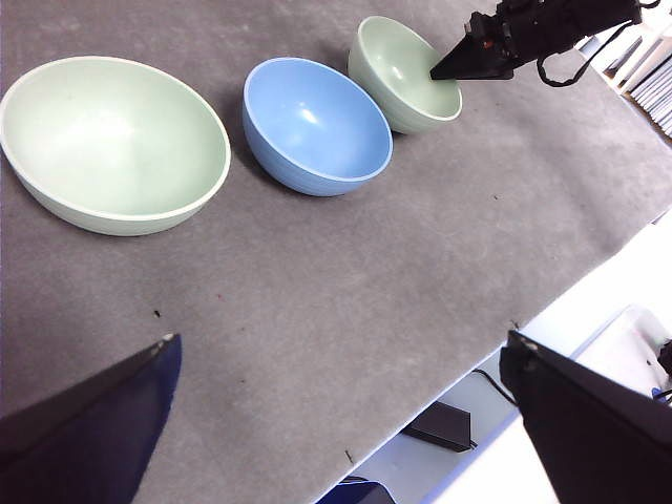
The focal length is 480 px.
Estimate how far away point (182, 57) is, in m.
0.455
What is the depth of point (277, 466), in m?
0.303
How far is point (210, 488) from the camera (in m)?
0.280
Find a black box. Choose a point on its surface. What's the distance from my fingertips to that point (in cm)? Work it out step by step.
Where the fingertips would meet: pixel (343, 348), depth ~ 13.3 cm
Black box: pixel (441, 425), depth ~ 127.4 cm
Ahead = object depth - fingertip depth = 127.4 - 13.3 = 114.1 cm
Right of the fingertips ~ 26.1 cm
Down from the fingertips ~ 43.5 cm
Distance = sqrt(ahead**2 + right**2 + down**2) = sqrt(114.1**2 + 26.1**2 + 43.5**2) = 124.9 cm
